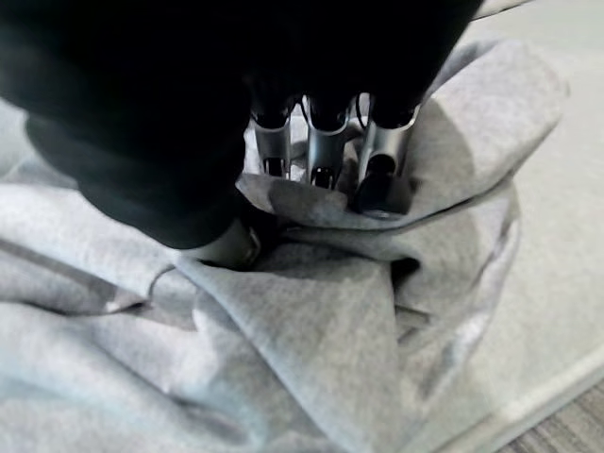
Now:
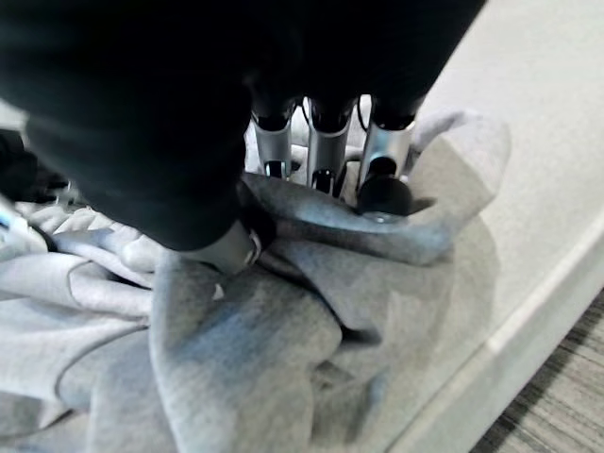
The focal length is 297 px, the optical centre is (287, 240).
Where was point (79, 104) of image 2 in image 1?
on the gripper
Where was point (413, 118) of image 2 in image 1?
on the gripper
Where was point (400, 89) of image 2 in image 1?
on the gripper
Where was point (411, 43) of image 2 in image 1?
on the gripper
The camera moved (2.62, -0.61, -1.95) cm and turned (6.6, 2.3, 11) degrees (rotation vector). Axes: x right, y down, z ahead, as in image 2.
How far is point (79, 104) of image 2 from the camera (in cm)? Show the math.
In image 1: it moves with the camera, so can't triangulate
Estimated depth ≈ 4.7 cm
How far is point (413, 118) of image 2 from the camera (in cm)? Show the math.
In image 1: it moves with the camera, so can't triangulate
Estimated depth ≈ 10.1 cm
